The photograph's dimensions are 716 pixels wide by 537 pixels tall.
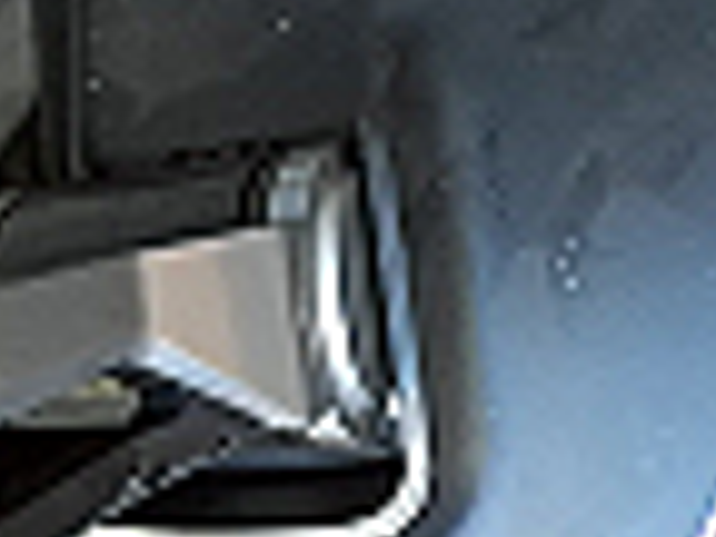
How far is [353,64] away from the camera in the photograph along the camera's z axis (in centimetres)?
44.8

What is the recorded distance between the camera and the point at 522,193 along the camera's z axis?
1.309ft

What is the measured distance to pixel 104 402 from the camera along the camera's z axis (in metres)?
0.294

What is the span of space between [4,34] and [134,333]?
0.979ft

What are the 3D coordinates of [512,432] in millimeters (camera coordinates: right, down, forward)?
(70, 74, 404)

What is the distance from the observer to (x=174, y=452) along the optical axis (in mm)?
285

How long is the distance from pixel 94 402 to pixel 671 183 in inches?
10.04

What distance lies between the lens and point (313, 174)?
0.358 meters

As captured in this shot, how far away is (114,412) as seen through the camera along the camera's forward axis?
293 mm

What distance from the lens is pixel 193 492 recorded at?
46.5 centimetres

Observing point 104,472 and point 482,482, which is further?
point 482,482

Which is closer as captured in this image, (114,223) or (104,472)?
(104,472)

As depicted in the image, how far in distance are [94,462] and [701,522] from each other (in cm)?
26.1

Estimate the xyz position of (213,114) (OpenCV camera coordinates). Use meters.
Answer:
(-0.079, -0.085, 0.471)

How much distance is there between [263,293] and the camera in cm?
31.3

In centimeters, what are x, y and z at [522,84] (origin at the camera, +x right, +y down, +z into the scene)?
(7.6, -8.5, 39.8)

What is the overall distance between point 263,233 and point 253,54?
0.610ft

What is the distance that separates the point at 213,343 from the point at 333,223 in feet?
0.266

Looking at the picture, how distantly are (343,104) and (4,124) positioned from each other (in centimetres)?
19.3

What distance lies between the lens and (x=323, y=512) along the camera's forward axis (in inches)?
16.74
